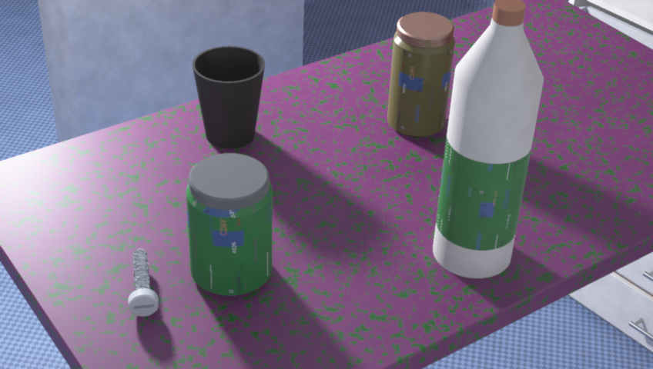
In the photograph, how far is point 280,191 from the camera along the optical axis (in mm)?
1281

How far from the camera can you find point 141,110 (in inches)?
109.41

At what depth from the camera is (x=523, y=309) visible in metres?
1.153

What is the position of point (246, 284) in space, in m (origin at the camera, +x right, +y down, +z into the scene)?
(-0.084, 0.105, 1.121)

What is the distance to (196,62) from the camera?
51.90 inches

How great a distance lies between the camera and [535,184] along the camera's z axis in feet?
4.305

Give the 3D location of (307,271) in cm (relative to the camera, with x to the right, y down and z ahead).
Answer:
(-2.1, 9.6, 116.8)

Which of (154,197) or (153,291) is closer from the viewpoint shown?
(153,291)

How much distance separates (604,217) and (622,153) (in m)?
0.145

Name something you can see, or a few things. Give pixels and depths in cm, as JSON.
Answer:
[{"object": "bolt", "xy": [142, 292], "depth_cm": 108.8}]

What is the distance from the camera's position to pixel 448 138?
110.3 centimetres

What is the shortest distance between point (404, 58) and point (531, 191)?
226 mm

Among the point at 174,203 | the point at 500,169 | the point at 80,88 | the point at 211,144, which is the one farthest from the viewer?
the point at 80,88

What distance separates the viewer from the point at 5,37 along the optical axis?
3444 millimetres

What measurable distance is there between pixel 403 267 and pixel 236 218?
218mm

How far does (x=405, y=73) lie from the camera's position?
132.9 cm

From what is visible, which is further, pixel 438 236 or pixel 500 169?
pixel 438 236

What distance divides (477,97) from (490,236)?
17.2 cm
